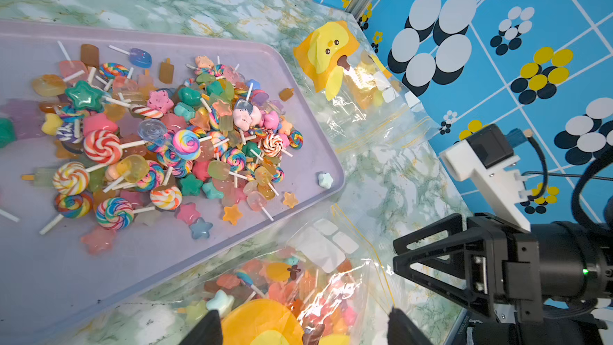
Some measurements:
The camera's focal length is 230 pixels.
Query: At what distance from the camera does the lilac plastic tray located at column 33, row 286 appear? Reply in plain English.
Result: Roughly 17.2 centimeters from the viewpoint.
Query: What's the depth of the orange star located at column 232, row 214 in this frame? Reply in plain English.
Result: Around 26.5 centimeters.
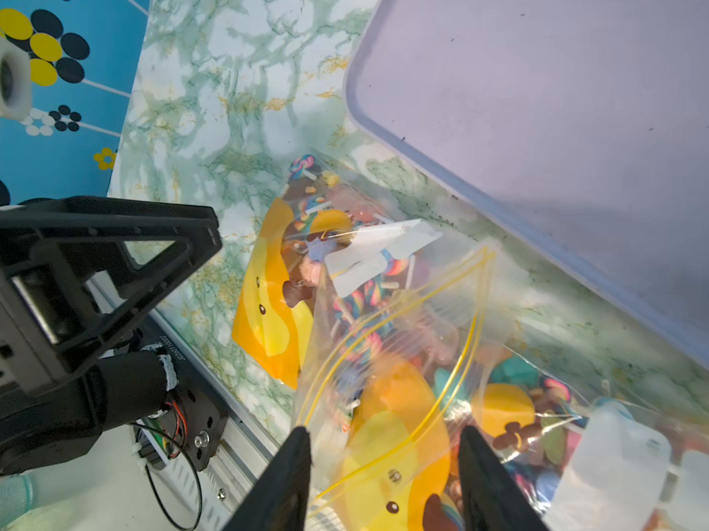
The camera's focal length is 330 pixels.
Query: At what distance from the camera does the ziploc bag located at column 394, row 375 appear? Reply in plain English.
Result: Roughly 18.7 centimeters from the viewpoint.
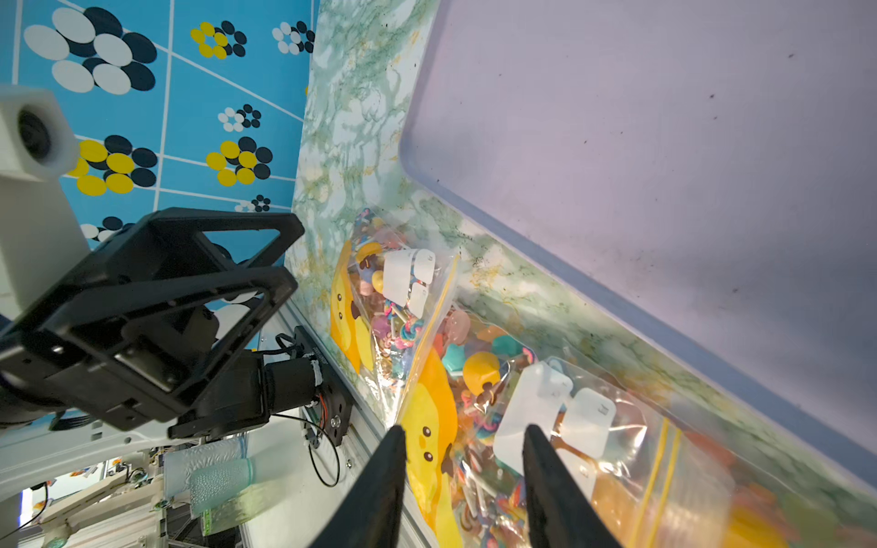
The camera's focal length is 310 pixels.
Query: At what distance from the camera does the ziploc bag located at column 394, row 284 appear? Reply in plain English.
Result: Roughly 26.2 centimeters from the viewpoint.
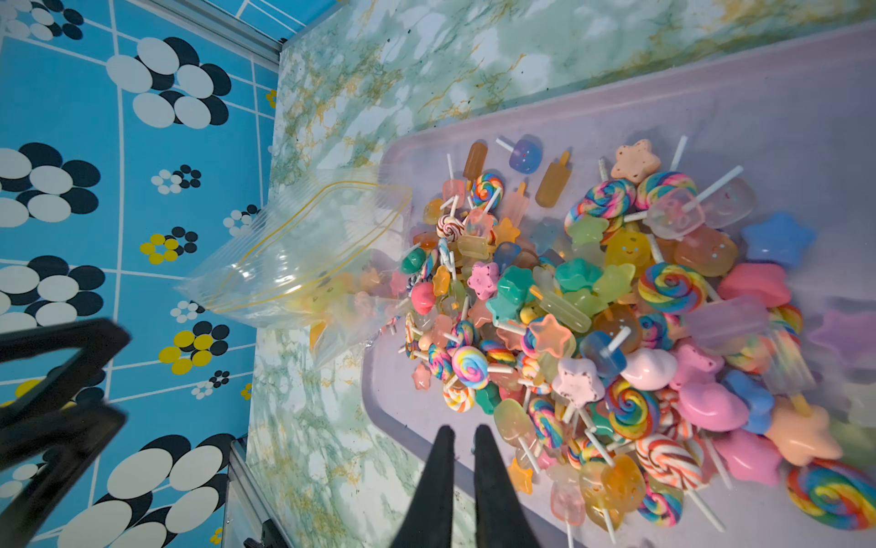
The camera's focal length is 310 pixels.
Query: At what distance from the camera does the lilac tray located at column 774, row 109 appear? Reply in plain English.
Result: Roughly 14.5 centimeters from the viewpoint.
